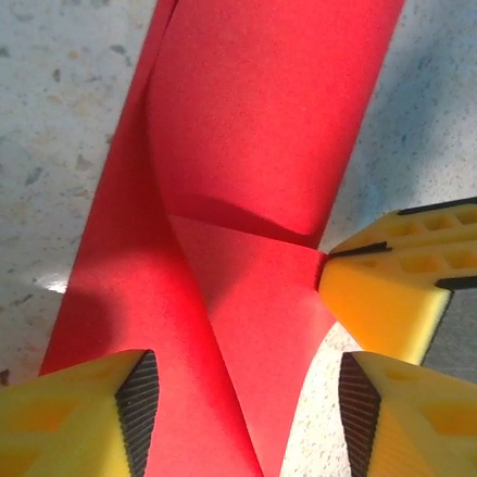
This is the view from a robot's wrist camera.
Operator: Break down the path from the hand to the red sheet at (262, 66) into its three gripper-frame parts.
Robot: right by 0.3 centimeters; up by 5.8 centimeters; forward by 4.4 centimeters
